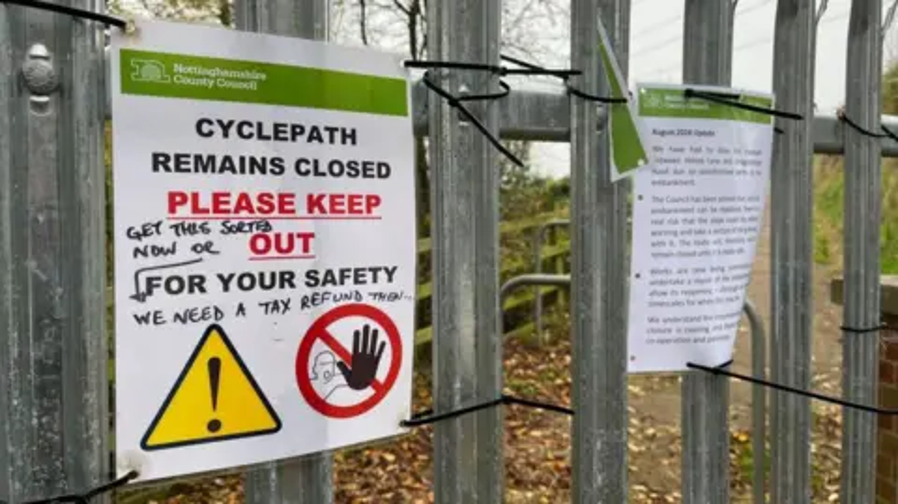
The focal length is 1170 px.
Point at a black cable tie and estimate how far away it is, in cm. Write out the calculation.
Position in the image: (492, 68)
Edges: (403, 62), (579, 72)
Size in pixels = √((579 − 403)² + (72 − 62)²) = 176 px
Real size ≈ 15.0 cm
Distance = focal length × real size ÷ size in pixels = 1170 × 15.0 ÷ 176 = 99.7 cm
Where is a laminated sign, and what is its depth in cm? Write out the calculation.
Position in the image: (259, 246)
Edges: (251, 463), (259, 36)
Size in pixels = √((259 − 251)² + (463 − 36)²) = 427 px
Real size ≈ 32.5 cm
Distance = focal length × real size ÷ size in pixels = 1170 × 32.5 ÷ 427 = 89.1 cm
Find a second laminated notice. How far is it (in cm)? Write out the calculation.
Position in the image: (696, 223)
Edges: (674, 370), (715, 88)
Size in pixels = √((715 − 674)² + (370 − 88)²) = 285 px
Real size ≈ 27.0 cm
Distance = focal length × real size ÷ size in pixels = 1170 × 27.0 ÷ 285 = 110.8 cm
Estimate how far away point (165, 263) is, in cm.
85.5
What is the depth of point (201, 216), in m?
0.865
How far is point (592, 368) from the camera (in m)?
1.058
